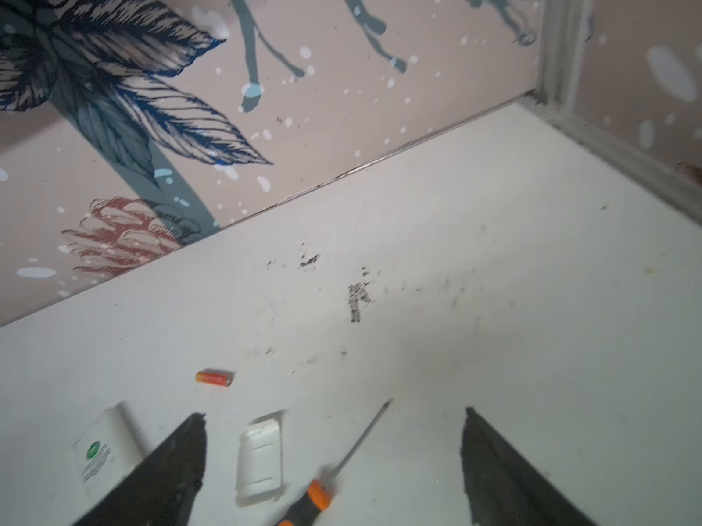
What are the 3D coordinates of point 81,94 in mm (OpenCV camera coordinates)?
(-363, -213, 374)

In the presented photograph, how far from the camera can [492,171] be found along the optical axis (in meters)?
0.363

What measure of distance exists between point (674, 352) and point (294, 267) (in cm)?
33.7

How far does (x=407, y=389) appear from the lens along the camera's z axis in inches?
9.67

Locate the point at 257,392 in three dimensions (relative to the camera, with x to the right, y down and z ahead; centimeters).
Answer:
(-9.2, 11.9, 28.6)

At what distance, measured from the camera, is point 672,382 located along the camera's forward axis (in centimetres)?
19.9

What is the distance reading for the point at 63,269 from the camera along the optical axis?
1.760ft

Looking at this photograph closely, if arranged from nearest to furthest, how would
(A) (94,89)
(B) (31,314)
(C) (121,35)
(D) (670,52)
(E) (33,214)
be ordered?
(D) (670,52) < (C) (121,35) < (A) (94,89) < (E) (33,214) < (B) (31,314)

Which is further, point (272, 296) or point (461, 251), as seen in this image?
point (272, 296)

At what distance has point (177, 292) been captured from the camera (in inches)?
16.76

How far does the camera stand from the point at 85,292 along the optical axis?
1.701 feet

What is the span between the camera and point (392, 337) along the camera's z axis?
0.277 meters

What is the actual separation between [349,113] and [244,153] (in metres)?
0.175

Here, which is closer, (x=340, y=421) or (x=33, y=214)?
(x=340, y=421)

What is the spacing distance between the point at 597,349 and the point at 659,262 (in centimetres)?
9.0

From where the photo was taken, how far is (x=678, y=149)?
327 millimetres

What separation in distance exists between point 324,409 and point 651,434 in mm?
215

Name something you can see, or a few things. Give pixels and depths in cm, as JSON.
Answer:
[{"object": "orange-and-black screwdriver", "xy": [316, 493], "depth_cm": 20.9}, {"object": "small white battery cover", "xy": [260, 460], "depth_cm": 24.6}, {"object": "orange-red battery", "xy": [213, 378], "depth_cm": 30.5}]
